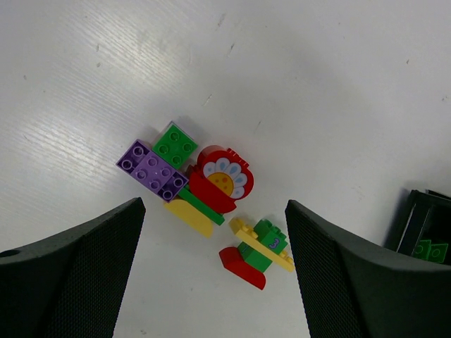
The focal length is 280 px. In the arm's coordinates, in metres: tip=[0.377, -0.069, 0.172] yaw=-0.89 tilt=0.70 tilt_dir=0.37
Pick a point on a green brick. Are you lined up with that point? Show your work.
Green brick: pixel (176, 146)
Going straight down, the gripper lands at: (187, 160)
Offset right in the picture ≈ -0.009 m
Offset up in the picture ≈ 0.014 m
Picture right, in the arm's axes = (cos(yaw), sin(yaw)) = (cos(-0.89), sin(-0.89)) = (0.629, -0.777)
Picture up, in the arm's axes = (-sin(yaw), cos(yaw)) = (0.777, 0.629)
Move = offset right × picture right + offset up × picture up = -0.009 × (0.629, -0.777) + 0.014 × (0.777, 0.629) = (0.005, 0.016) m
Target = tip + move = (0.377, -0.069) + (0.005, 0.016) = (0.382, -0.053) m
Length of the move = √(0.005² + 0.016²) = 0.017 m
Lined up (within 0.02 m)? 0.017 < 0.02, so yes
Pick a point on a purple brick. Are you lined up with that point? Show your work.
Purple brick: pixel (138, 151)
Going straight down, the gripper lands at: (187, 160)
Offset right in the picture ≈ -0.045 m
Offset up in the picture ≈ 0.009 m
Picture right, in the arm's axes = (cos(yaw), sin(yaw)) = (cos(-0.89), sin(-0.89)) = (0.629, -0.777)
Picture up, in the arm's axes = (-sin(yaw), cos(yaw)) = (0.777, 0.629)
Move = offset right × picture right + offset up × picture up = -0.045 × (0.629, -0.777) + 0.009 × (0.777, 0.629) = (-0.021, 0.041) m
Target = tip + move = (0.377, -0.069) + (-0.021, 0.041) = (0.356, -0.028) m
Length of the move = √((-0.021)² + 0.041²) = 0.046 m
Lined up (within 0.02 m)? 0.046 ≥ 0.02, so no
